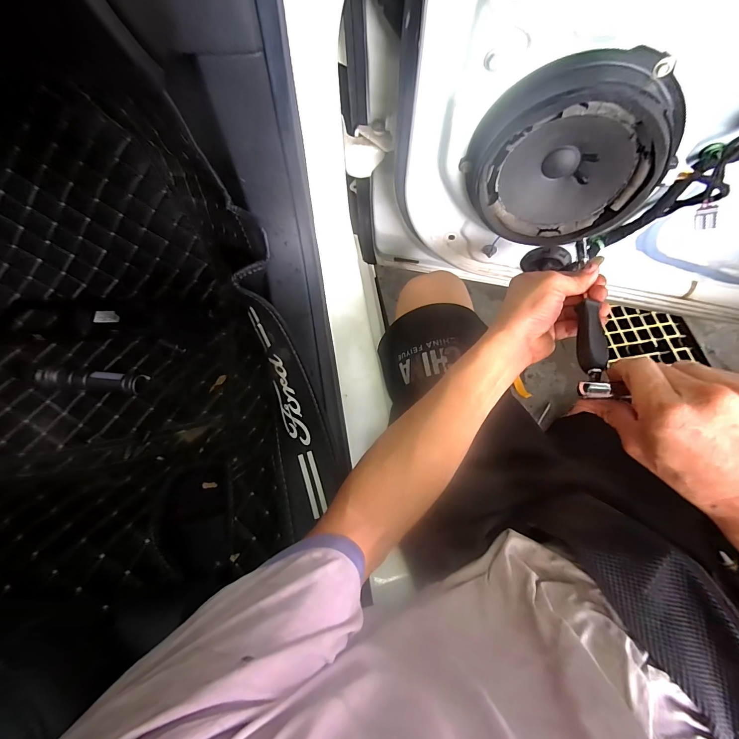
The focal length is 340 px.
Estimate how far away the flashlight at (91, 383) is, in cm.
50.1
